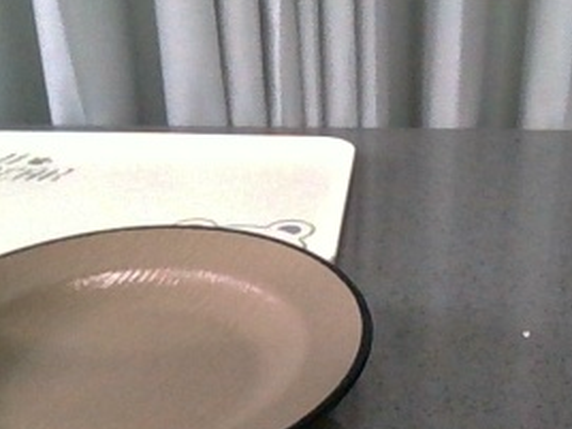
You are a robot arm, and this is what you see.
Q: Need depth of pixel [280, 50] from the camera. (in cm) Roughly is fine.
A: 80 cm
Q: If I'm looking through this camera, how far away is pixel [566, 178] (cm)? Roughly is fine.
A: 67 cm
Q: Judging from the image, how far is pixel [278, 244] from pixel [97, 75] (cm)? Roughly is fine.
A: 44 cm
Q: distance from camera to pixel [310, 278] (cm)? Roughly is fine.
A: 42 cm
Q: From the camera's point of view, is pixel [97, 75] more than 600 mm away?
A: yes
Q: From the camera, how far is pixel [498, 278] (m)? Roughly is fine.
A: 0.52 m
